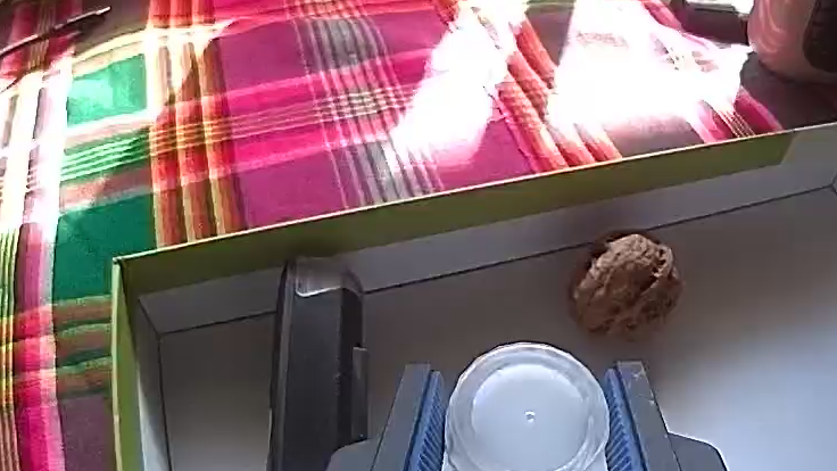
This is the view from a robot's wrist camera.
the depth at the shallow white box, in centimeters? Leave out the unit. 18.3
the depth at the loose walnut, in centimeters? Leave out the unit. 17.7
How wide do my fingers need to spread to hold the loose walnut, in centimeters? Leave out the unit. 2.6
